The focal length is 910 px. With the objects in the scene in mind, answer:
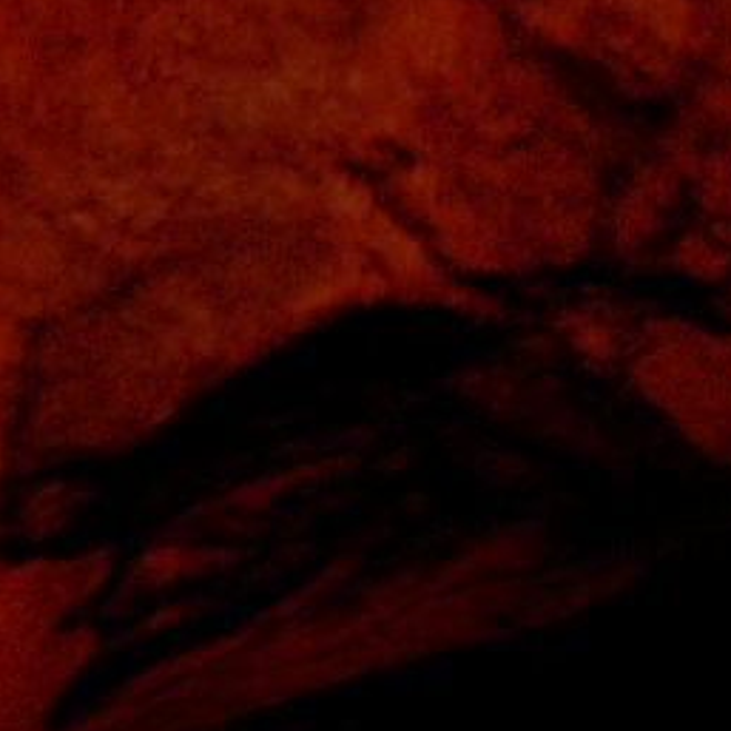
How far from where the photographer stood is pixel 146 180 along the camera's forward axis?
206 cm

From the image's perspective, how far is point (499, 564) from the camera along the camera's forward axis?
3883mm

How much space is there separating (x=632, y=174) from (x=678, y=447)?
4.49 ft

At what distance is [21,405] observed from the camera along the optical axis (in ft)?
7.40

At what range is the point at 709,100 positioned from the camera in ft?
9.14

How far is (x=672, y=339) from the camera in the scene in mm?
3358

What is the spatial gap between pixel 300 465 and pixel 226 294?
768 mm

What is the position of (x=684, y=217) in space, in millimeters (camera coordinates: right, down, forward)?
(1094, -516, 3021)

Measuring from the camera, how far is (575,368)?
326 cm

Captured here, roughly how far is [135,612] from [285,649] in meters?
0.91

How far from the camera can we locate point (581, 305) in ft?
10.1

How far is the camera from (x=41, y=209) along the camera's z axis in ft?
6.43

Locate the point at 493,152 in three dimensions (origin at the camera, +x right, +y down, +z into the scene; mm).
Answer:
(378, -632, 2580)

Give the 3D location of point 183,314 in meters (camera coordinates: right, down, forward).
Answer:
(-0.46, -0.15, 2.37)

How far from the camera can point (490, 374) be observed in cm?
314
